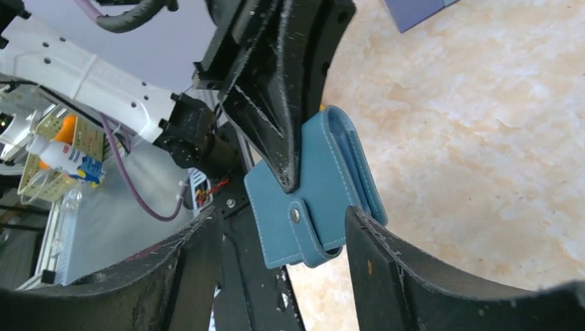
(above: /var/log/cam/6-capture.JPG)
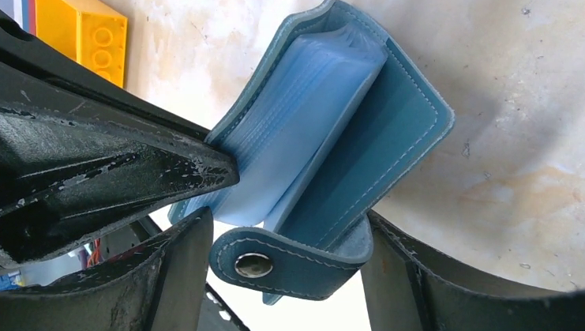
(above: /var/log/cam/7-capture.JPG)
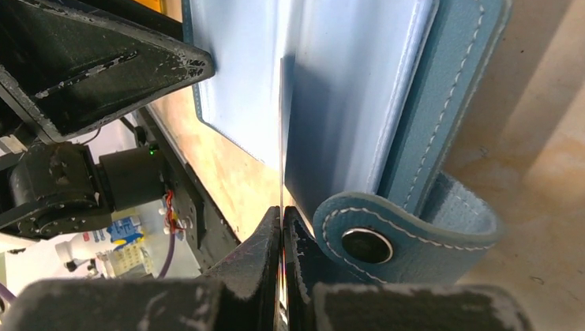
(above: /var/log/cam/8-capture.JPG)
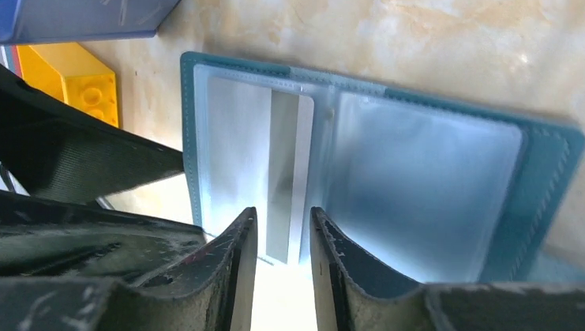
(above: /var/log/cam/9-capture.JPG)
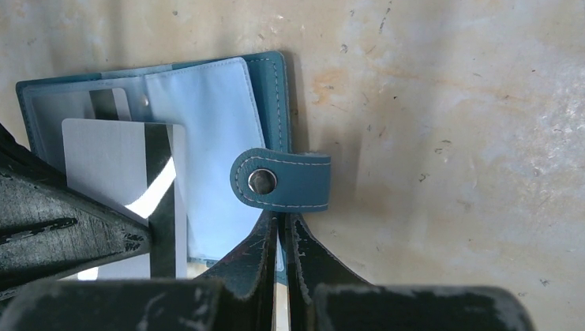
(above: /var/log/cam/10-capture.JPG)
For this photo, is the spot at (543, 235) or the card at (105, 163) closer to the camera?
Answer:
spot at (543, 235)
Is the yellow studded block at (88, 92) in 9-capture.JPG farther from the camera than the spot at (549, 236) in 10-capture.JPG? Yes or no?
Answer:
yes
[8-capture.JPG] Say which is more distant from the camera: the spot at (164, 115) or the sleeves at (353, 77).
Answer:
spot at (164, 115)
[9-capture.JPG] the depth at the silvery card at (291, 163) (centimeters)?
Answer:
14.7
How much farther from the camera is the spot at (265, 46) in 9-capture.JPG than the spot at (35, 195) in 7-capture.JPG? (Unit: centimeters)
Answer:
4.5
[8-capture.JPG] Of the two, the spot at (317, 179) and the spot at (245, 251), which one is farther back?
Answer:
spot at (317, 179)
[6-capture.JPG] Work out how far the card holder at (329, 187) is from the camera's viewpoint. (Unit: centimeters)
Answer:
19.5
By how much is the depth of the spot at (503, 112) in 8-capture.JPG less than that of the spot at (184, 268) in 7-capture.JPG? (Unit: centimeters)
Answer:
2.2
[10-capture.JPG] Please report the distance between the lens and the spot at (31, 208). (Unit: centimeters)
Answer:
14.8
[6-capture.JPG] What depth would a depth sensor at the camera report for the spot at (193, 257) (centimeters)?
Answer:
9.9
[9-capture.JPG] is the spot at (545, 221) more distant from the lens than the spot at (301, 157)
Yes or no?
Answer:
no
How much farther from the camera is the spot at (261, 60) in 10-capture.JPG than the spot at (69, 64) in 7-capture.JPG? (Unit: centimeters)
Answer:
2.3
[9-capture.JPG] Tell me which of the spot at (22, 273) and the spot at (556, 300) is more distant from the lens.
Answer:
spot at (22, 273)
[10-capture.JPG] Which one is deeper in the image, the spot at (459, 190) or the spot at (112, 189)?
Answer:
spot at (112, 189)
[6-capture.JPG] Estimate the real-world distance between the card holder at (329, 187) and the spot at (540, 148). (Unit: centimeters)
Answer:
27.9
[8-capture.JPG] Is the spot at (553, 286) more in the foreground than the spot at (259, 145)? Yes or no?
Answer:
yes
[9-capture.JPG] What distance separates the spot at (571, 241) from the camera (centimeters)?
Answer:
10.1
